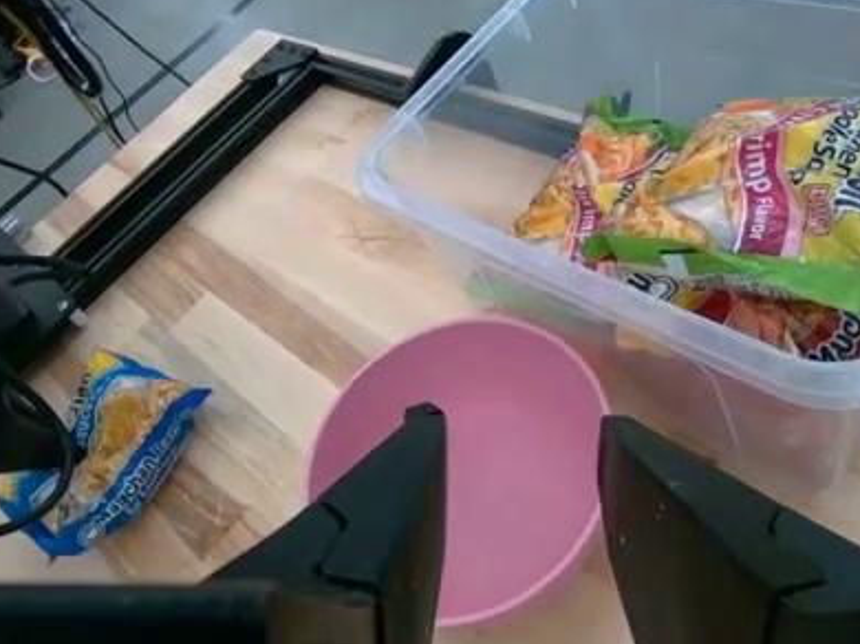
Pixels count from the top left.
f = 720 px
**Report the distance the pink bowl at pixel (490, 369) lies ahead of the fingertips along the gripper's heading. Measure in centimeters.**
24.9

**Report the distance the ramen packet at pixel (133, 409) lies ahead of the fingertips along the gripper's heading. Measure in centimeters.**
32.6

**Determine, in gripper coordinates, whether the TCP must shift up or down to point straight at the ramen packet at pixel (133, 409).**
down

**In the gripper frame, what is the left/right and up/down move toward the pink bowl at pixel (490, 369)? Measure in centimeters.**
right by 0.5; down by 10.1

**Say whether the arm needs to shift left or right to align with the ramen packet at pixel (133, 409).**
left

